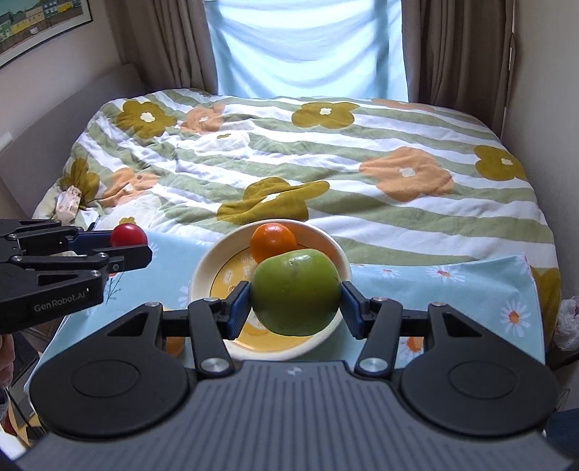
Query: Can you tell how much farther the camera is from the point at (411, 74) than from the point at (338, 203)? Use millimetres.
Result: 446 millimetres.
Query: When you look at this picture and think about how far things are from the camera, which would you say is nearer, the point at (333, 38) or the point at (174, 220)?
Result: The point at (174, 220).
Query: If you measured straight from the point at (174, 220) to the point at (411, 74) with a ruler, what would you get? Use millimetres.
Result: 1261 millimetres.
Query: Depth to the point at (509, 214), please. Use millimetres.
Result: 545 millimetres.
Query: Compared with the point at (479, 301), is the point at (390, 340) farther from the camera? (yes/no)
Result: No.
